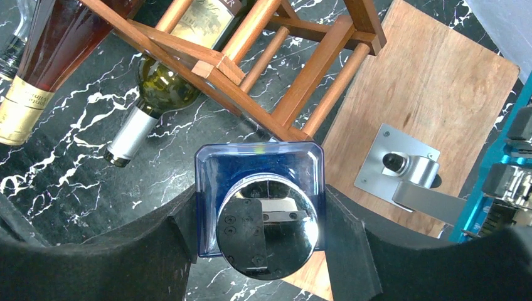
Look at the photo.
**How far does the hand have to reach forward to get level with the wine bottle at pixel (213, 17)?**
20.2 cm from the fingertips.

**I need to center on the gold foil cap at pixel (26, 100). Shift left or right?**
Hmm, left.

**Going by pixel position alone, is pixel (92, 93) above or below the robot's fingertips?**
In the frame, pixel (92, 93) is above the robot's fingertips.

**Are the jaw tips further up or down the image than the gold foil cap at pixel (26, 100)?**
In the image, the jaw tips appear further down.

